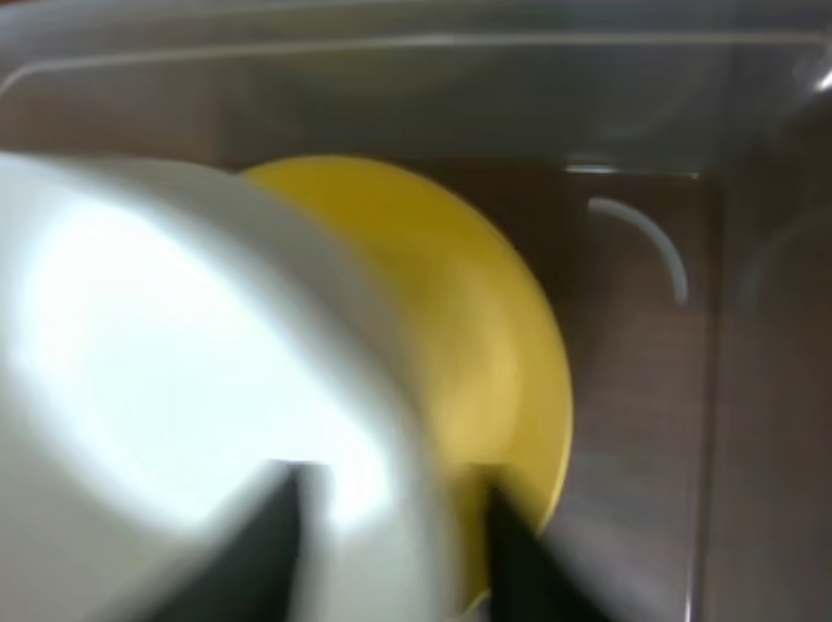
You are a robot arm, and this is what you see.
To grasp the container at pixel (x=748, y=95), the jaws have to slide right.
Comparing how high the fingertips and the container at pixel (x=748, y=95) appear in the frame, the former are lower.
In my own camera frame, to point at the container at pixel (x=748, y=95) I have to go up.
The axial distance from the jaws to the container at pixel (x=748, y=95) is 10.9 cm.
